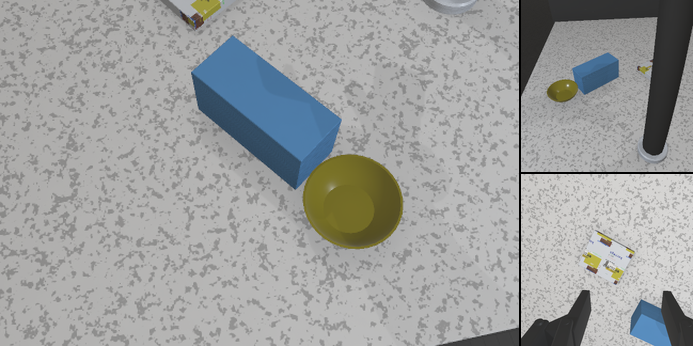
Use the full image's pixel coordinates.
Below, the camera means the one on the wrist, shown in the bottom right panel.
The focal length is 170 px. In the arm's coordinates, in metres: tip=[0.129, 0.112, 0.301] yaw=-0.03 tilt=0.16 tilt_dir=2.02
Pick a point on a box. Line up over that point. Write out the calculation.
Box: at (606, 257)
Spot straight below the gripper: (636, 243)
Offset right in the image ~ -0.087 m
Offset up in the image ~ -0.040 m
Image right, in the arm's axes = (cos(yaw), sin(yaw)) = (cos(-0.03), sin(-0.03)) = (1.000, -0.030)
Image up, in the arm's axes = (-sin(yaw), cos(yaw)) = (0.030, 1.000)
Move = offset right * image right + offset up * image up = -0.087 * (1.000, -0.030) + (-0.040) * (0.030, 1.000) = (-0.088, -0.037) m
New position = tip + move = (0.129, 0.112) + (-0.088, -0.037) = (0.041, 0.075) m
Length of the move = sqrt((-0.088)**2 + (-0.037)**2) = 0.095 m
Lined up before moving (within 0.02 m)? 0.095 >= 0.02, so no
